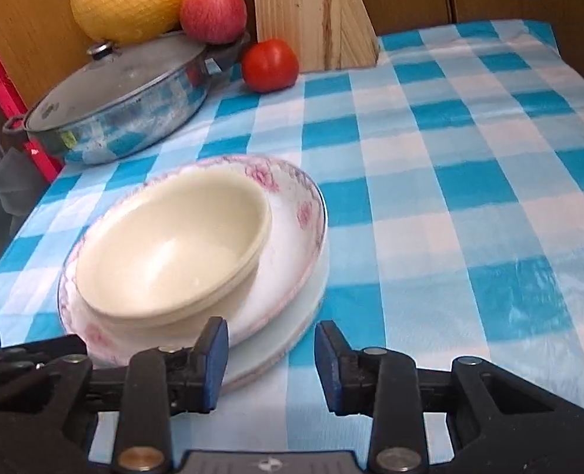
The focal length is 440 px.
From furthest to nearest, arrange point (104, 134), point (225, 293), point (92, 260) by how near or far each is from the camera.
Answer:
point (104, 134), point (92, 260), point (225, 293)

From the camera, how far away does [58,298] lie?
25.3cm

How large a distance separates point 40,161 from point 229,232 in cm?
83.4

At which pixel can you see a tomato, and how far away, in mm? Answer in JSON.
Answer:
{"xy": [270, 65], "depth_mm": 493}

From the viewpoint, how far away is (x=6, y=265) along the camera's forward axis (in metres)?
0.394

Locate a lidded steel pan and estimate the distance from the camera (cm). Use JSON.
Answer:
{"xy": [124, 102], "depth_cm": 42.1}

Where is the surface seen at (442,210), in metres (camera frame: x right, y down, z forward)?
(0.110, -0.019, 0.306)

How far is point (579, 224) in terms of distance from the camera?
10.29 inches

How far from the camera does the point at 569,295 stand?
22.6 centimetres

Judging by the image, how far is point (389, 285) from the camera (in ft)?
0.886

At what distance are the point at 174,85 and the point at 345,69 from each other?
0.715ft

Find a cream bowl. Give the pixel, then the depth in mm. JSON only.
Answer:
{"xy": [172, 252], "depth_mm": 274}

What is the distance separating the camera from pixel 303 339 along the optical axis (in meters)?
0.253

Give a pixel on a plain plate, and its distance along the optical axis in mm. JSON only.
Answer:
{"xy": [295, 319], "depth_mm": 232}

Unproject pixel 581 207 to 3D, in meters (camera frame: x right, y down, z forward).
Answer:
(0.213, -0.020, 0.272)

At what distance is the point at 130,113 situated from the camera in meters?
0.431

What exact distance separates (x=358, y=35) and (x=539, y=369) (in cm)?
43.6

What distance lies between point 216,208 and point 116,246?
68 mm

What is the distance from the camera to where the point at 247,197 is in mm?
248

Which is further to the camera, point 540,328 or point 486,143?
point 486,143
